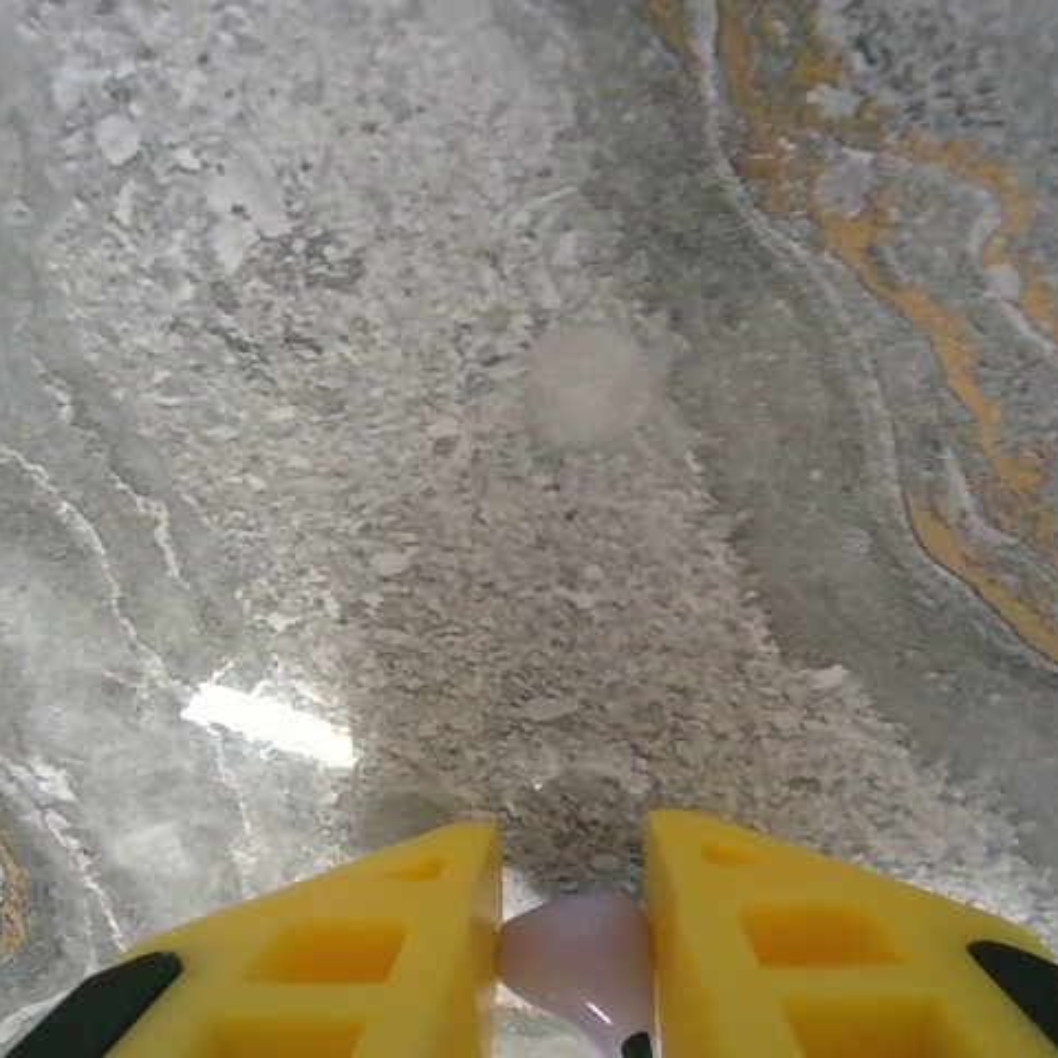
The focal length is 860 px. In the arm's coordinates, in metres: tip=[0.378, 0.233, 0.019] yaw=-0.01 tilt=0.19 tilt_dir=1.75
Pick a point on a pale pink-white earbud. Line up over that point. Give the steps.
Pale pink-white earbud: at (571, 959)
Going straight down, the gripper lands at: (573, 836)
Gap right in the picture ~ 0.000 m
Gap up in the picture ~ -0.007 m
Picture right, in the arm's axes = (cos(yaw), sin(yaw)) = (cos(-0.01), sin(-0.01)) = (1.000, -0.010)
Picture up, in the arm's axes = (-sin(yaw), cos(yaw)) = (0.010, 1.000)
Move = gap right * picture right + gap up * picture up = 0.000 * (1.000, -0.010) + (-0.007) * (0.010, 1.000) = (0.000, -0.007) m
Goal = tip + move = (0.378, 0.233) + (0.000, -0.007) = (0.378, 0.226) m
Length of the move = sqrt(0.000**2 + (-0.007)**2) = 0.007 m
Lined up to begin with (within 0.02 m)? 0.007 < 0.02, so yes
